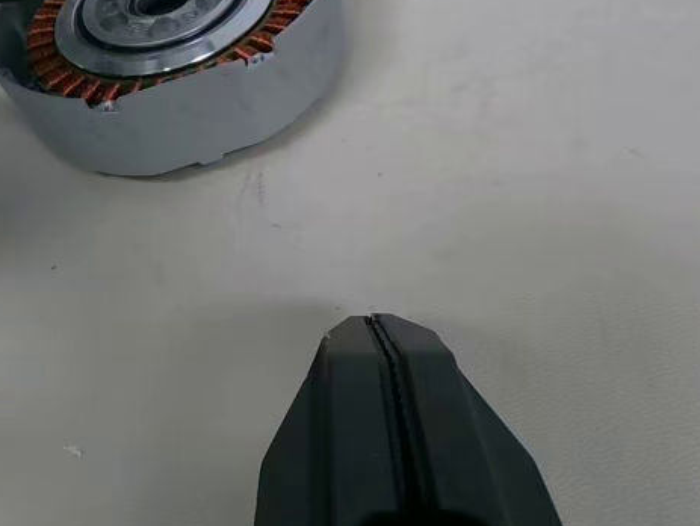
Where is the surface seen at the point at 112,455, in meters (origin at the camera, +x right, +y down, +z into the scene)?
(-0.045, 0.037, 0.111)

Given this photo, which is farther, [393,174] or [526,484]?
[393,174]

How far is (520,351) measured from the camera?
117 millimetres

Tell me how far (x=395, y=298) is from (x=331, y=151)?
0.141 ft

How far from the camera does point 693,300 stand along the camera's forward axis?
12.0cm

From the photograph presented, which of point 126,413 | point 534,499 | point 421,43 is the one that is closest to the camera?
point 534,499

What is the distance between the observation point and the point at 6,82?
13.5cm

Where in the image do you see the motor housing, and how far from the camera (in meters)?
(167,32), 0.146 meters

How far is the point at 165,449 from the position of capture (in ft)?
0.36

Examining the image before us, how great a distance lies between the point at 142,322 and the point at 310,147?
0.191 ft

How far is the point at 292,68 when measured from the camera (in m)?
0.14

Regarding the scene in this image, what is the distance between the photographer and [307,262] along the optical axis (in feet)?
0.42

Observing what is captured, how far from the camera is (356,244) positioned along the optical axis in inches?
5.16

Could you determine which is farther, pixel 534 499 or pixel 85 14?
pixel 85 14

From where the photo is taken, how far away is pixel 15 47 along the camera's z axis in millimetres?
155

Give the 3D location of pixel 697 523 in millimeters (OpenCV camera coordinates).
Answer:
(56, 42, 100)

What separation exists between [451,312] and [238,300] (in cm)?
4.4
